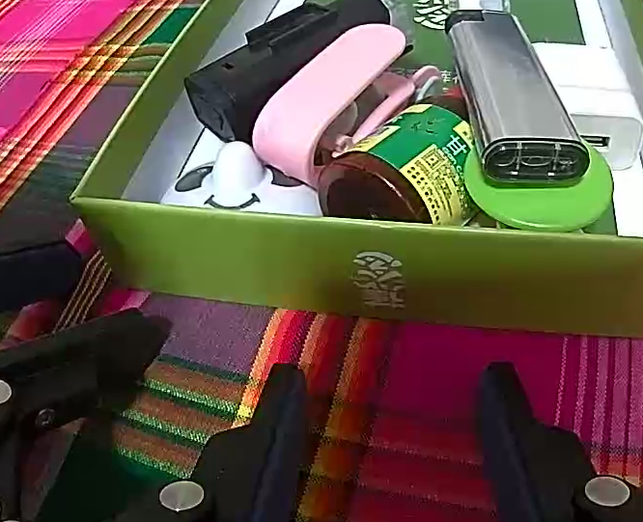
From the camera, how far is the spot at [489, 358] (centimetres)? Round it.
about 13 cm
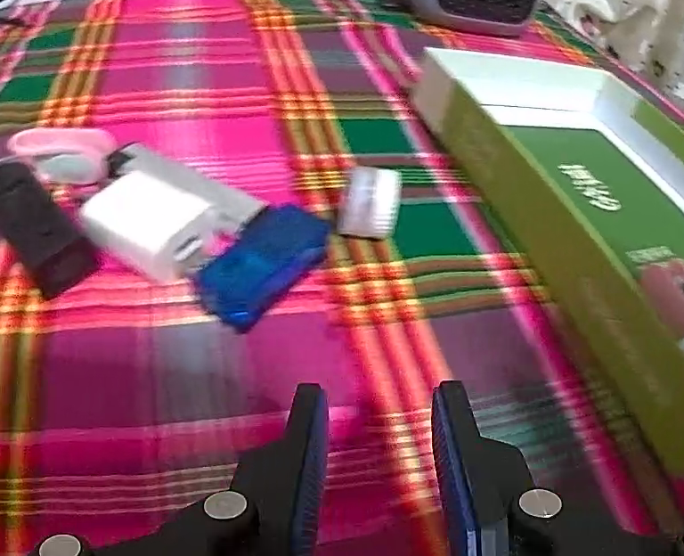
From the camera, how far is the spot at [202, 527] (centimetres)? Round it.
about 8 cm
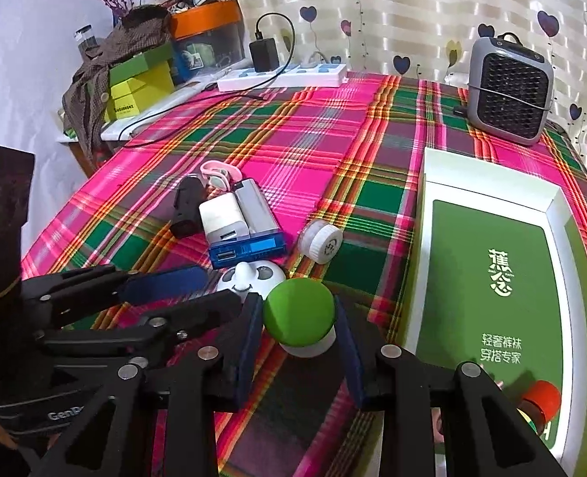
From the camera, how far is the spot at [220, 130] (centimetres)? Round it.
about 35 cm
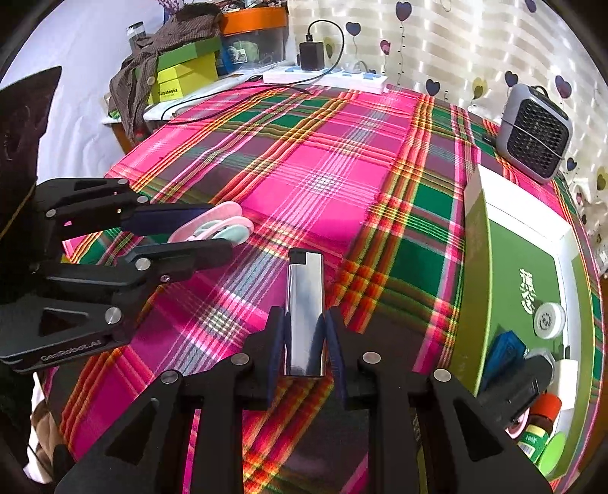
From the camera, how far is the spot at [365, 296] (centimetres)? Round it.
about 14 cm
